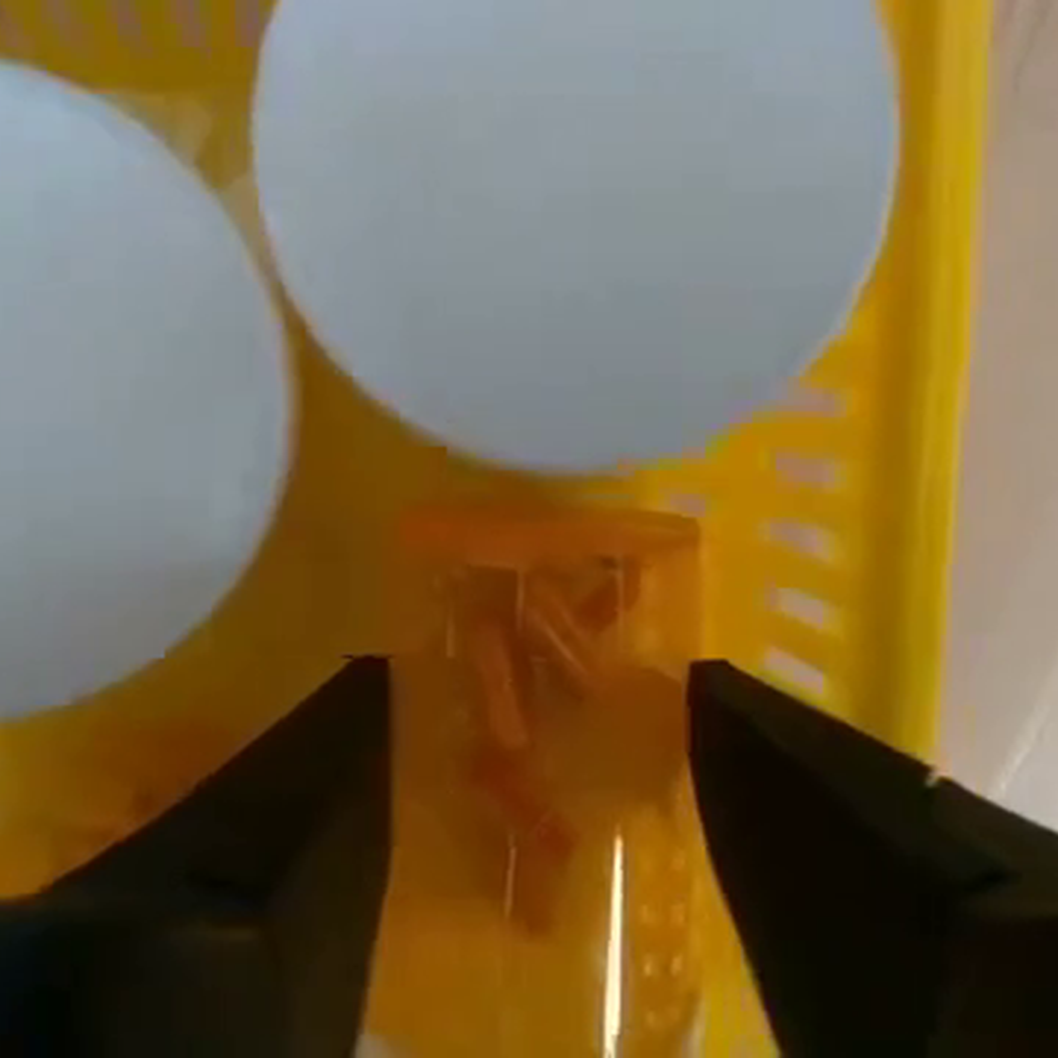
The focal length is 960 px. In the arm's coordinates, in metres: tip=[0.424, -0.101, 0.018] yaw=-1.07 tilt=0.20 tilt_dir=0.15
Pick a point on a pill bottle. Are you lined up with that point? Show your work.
Pill bottle: at (542, 733)
Spot straight below the gripper: (555, 695)
Error right in the image ≈ -0.004 m
Error up in the image ≈ 0.001 m
Image right, in the arm's axes = (cos(yaw), sin(yaw)) = (cos(-1.07), sin(-1.07)) = (0.480, -0.877)
Image up, in the arm's axes = (-sin(yaw), cos(yaw)) = (0.877, 0.480)
Move = error right × image right + error up × image up = -0.004 × (0.480, -0.877) + 0.001 × (0.877, 0.480) = (-0.001, 0.004) m
New position = tip + move = (0.424, -0.101) + (-0.001, 0.004) = (0.423, -0.097) m
Length of the move = √((-0.001)² + 0.004²) = 0.004 m
Lined up (within 0.02 m)? 0.004 < 0.02, so yes
